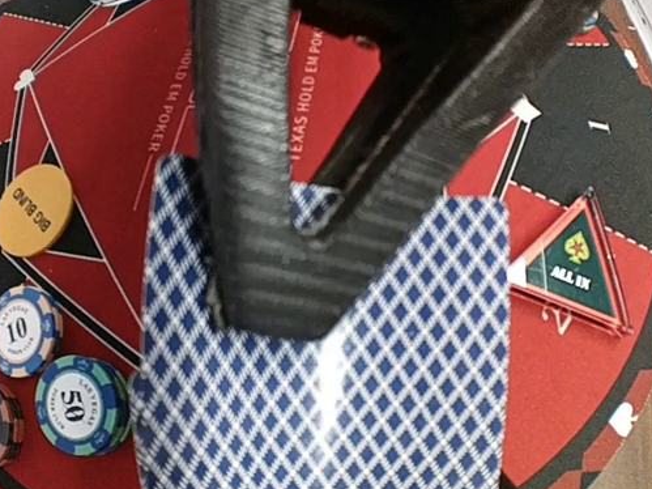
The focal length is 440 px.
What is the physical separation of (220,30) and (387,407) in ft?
0.182

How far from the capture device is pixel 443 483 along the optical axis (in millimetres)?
61

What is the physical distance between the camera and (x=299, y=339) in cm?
6.0

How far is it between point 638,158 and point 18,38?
39.2 centimetres

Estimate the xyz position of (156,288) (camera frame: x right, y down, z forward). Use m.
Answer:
(-0.023, 0.006, 0.058)

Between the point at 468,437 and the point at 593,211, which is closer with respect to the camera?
the point at 468,437

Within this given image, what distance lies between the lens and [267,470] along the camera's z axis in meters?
0.057

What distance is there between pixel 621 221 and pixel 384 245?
0.588 feet

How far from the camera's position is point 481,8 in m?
0.061

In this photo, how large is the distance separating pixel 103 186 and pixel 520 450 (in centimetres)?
21.4

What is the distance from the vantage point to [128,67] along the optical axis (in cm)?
21.3

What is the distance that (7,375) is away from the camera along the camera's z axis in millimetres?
156

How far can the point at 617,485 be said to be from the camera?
0.141 metres

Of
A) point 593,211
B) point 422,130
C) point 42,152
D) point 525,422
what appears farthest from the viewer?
point 42,152

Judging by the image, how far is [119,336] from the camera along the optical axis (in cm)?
16.5

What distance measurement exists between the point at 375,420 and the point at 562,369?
0.439 feet

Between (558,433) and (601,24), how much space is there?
25.1 cm

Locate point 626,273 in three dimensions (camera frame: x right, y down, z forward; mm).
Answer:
(138, 14, 170)

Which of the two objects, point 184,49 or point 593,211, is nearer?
point 593,211

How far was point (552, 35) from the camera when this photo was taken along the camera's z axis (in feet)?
0.177

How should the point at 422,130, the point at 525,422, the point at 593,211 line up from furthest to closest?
the point at 593,211 > the point at 525,422 > the point at 422,130

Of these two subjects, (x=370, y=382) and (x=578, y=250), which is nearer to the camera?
(x=370, y=382)

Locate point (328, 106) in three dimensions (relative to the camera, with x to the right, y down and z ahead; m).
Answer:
(0.001, -0.065, 0.200)
